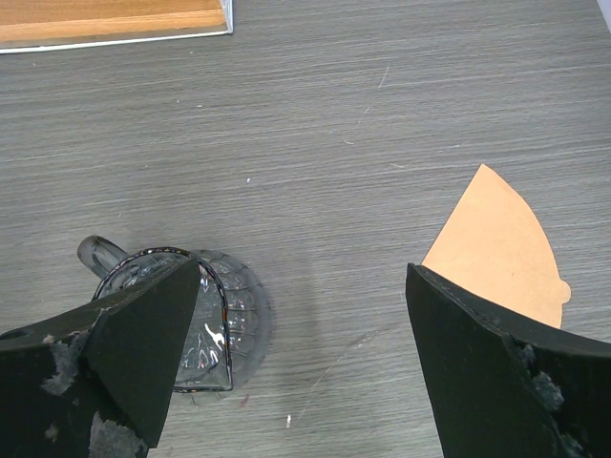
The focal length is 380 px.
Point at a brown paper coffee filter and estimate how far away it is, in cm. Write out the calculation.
Position in the image: (491, 248)
Edge pixels: (451, 213), (564, 281)
Size in the image = sqrt((564 - 451)^2 + (281 - 213)^2) = 132 px
True size ≈ 10.3 cm
Depth = focal length * true size / size in the image = 380 * 10.3 / 132 = 29.7 cm
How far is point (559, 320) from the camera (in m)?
0.29
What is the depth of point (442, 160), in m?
0.33
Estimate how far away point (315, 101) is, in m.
0.35
